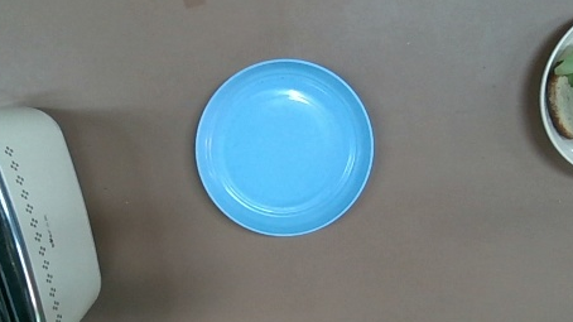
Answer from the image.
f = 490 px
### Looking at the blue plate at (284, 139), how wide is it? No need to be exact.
20 centimetres

